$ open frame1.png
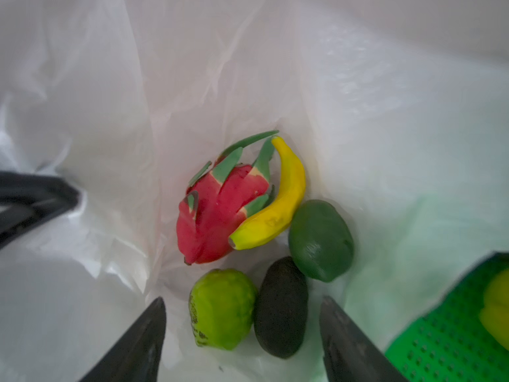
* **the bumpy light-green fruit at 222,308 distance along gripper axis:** 7.9 centimetres.
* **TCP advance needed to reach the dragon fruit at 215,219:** 13.4 centimetres.
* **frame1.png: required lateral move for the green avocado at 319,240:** Right.
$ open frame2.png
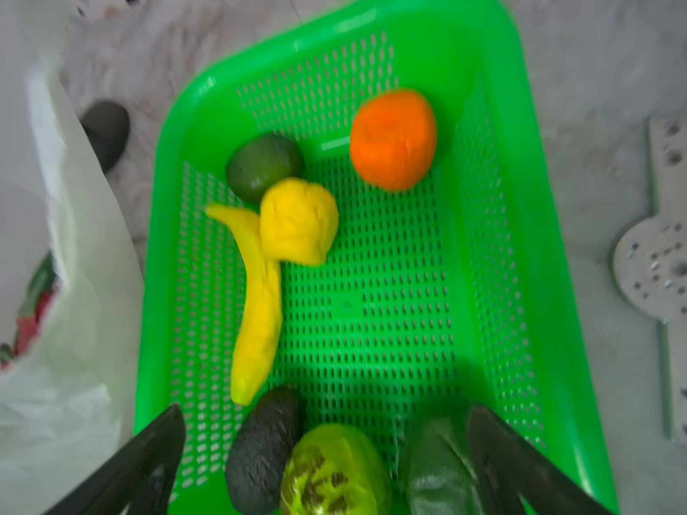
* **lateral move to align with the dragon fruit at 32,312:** Left: 28.9 centimetres.
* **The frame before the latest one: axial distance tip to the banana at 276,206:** 15.2 centimetres.
